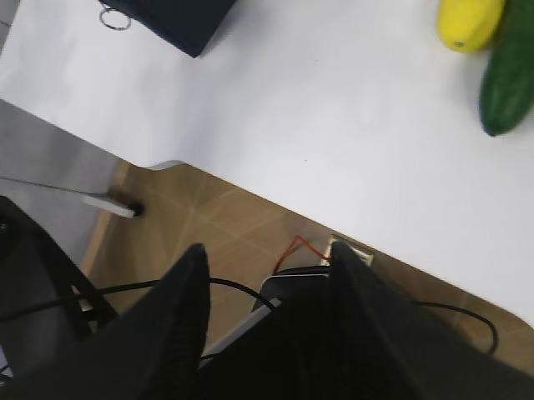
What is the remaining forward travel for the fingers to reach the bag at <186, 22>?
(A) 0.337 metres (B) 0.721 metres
(A) 0.337 metres
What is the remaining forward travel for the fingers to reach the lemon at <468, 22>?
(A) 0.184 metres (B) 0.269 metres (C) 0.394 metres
(A) 0.184 metres
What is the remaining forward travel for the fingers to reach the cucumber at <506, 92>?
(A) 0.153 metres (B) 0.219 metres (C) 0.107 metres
(A) 0.153 metres
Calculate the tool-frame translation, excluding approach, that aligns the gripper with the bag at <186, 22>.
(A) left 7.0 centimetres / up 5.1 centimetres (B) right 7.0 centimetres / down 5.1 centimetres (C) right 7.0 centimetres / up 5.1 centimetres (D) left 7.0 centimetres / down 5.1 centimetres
(A) left 7.0 centimetres / up 5.1 centimetres
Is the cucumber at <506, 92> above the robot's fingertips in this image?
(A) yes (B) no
(A) yes
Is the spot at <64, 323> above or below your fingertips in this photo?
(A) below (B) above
(A) below
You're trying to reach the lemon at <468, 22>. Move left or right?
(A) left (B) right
(B) right
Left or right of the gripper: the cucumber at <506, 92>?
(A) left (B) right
(B) right
